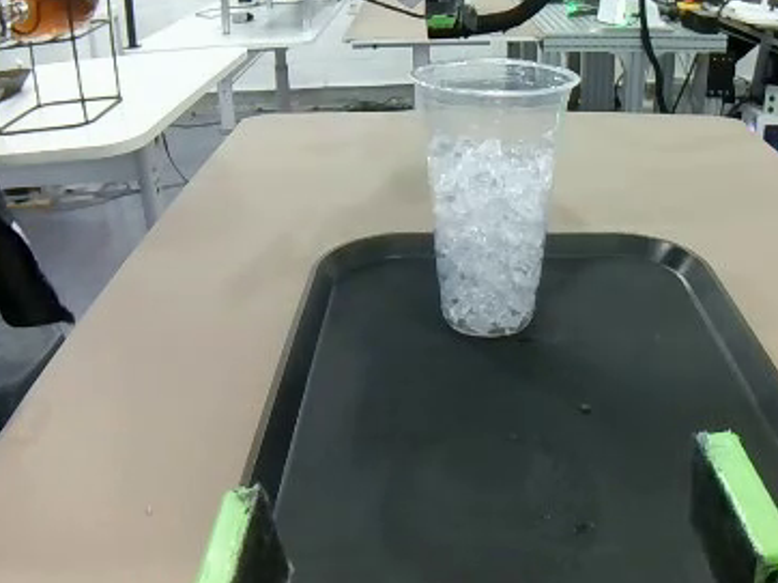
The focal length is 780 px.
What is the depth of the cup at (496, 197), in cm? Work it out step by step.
Real size ~ 16.3 cm
Opposite edges: (496, 59), (496, 336)
Size in pixels = 336 - 59 = 277 px
Distance from the camera = focal length * real size / size in pixels = 780 * 16.3 / 277 = 45.9 cm
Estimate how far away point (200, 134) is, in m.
2.84
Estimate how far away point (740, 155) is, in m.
0.76
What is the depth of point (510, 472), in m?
0.35
